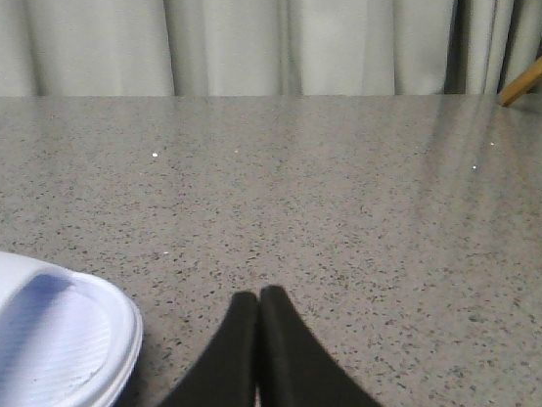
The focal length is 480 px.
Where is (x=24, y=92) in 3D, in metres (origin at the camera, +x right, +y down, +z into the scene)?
(-0.301, -0.136, 0.582)

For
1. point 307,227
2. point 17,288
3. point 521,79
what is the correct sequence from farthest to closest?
1. point 521,79
2. point 307,227
3. point 17,288

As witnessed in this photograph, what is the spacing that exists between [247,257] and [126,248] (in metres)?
0.074

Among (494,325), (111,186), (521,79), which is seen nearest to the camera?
(494,325)

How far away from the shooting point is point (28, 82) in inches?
22.78

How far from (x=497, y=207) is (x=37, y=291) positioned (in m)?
0.304

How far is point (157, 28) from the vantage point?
0.561 m

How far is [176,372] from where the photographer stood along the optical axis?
20.7cm

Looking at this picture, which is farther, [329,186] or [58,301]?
[329,186]

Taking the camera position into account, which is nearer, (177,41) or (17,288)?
(17,288)

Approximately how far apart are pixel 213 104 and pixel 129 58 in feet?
0.382

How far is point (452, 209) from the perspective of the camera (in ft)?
1.141

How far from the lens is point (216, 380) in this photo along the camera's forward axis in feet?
0.250

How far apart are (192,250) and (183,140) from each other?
0.647 feet

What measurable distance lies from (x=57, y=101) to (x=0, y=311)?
0.448m

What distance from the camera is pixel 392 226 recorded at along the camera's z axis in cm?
32.3

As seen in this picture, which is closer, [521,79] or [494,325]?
[494,325]

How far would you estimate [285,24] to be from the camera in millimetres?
574

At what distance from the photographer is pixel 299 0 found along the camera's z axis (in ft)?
1.835

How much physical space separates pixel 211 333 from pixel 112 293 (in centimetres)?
4.9

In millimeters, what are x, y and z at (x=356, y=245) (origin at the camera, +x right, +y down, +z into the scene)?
(53, 26, 301)

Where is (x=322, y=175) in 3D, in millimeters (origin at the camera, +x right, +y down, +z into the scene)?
(42, -23, 395)

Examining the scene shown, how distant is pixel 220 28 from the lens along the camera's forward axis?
56.6cm
